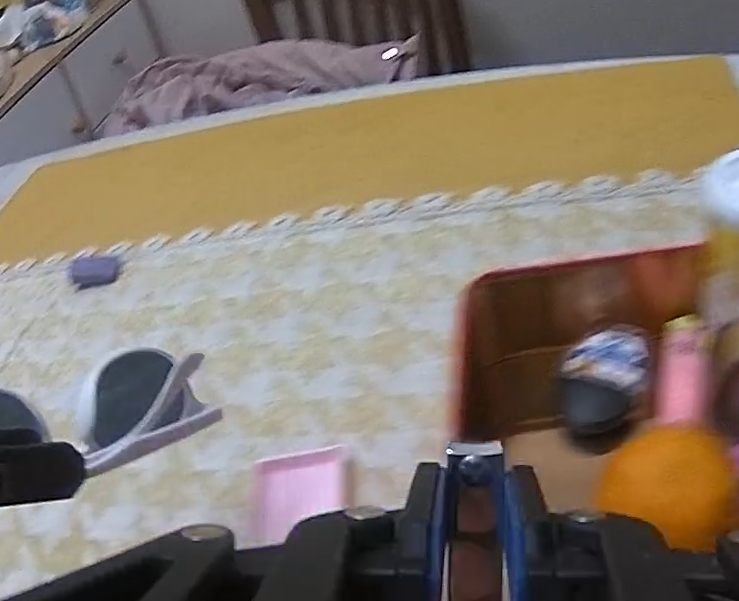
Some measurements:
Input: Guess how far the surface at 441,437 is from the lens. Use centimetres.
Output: 33.7
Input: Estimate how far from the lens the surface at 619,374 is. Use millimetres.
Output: 299
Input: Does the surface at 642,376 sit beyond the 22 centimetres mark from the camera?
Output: Yep.
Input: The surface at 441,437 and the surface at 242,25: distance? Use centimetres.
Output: 116.3
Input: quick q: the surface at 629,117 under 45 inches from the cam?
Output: Yep.
